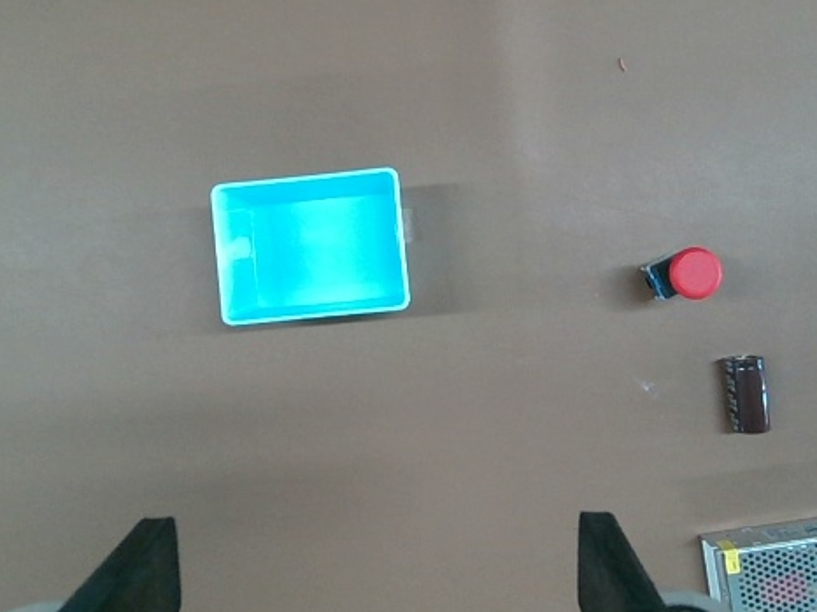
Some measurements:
Q: lateral/vertical alignment correction for the red button at pixel (693, 274)
A: 8.2 in right; 1.3 in up
Q: Determine the axial distance between the fingertips and the red button at pixel (693, 274).
A: roughly 13.4 in
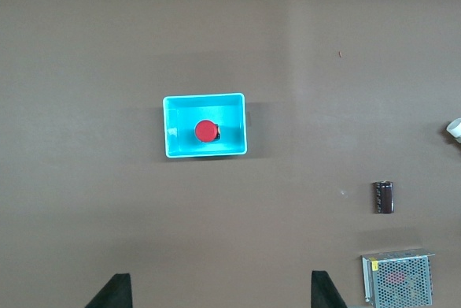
Q: lateral/vertical alignment correction for the bin at pixel (204, 97)
A: 2.3 in left; 5.8 in up
Q: Determine the axial distance between the fingertips and the bin at pixel (204, 97).
A: roughly 15.7 in
